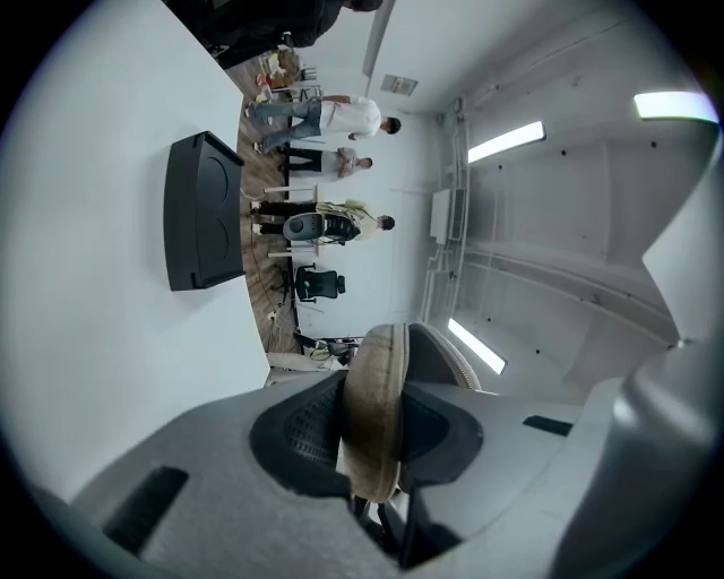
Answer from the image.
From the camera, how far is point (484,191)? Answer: 2.30 meters
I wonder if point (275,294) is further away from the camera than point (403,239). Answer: No
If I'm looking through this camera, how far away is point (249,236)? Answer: 1.71 meters
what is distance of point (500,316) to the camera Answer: 2.37 meters
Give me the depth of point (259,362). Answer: 0.50 meters
